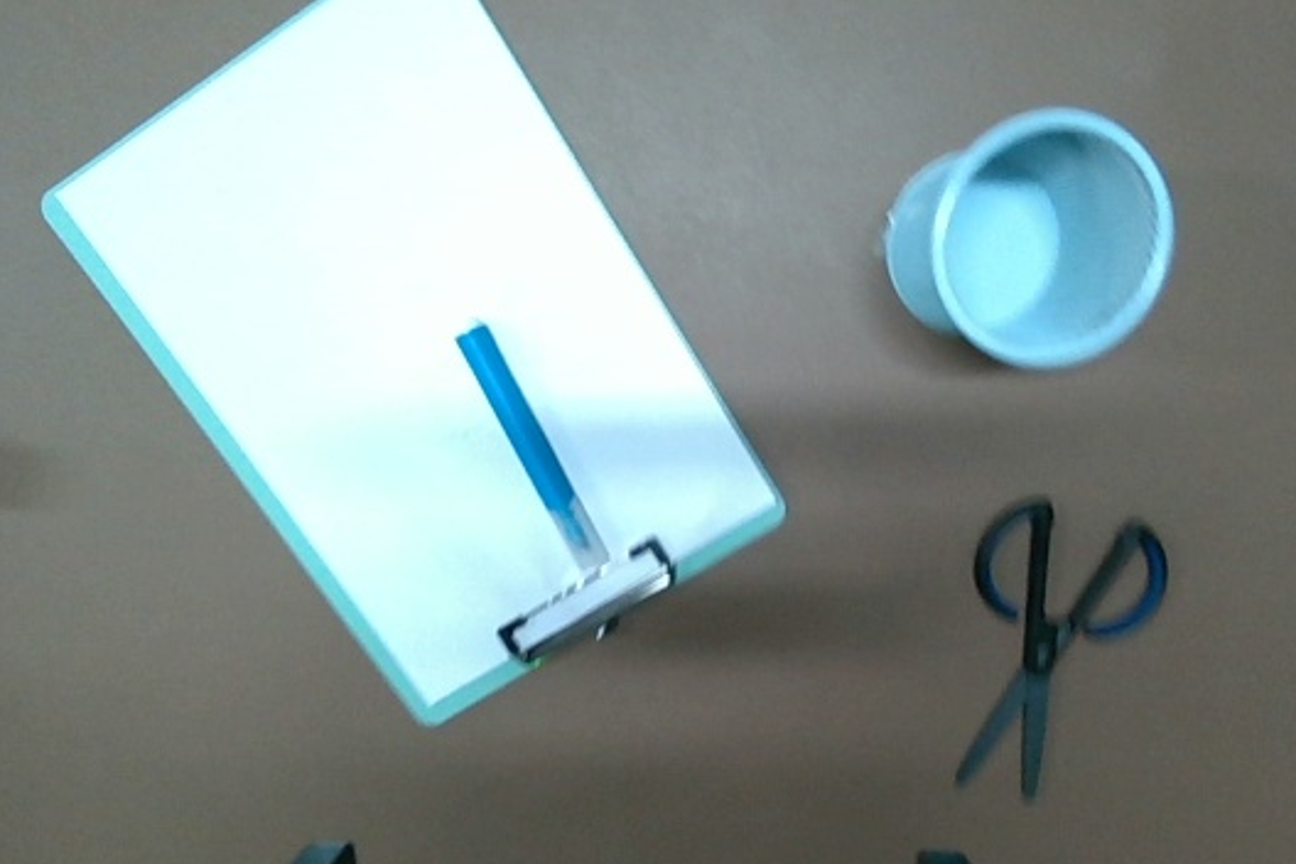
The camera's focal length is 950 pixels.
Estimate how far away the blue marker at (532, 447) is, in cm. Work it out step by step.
Physical size: about 13.0 cm
Endpoints: (469, 329), (598, 569)
Size in the image = sqrt((598 - 469)^2 + (569 - 329)^2) = 272 px
Distance = focal length * physical size / size in the image = 950 * 13.0 / 272 = 45.4 cm
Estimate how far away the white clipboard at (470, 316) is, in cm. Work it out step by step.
Physical size: about 22.1 cm
Endpoints: (240, 479), (609, 218)
Size in the image = sqrt((609 - 240)^2 + (479 - 218)^2) = 452 px
Distance = focal length * physical size / size in the image = 950 * 22.1 / 452 = 46.4 cm
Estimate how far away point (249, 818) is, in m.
0.511
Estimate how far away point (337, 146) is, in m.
0.427
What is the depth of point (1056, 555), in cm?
47.9
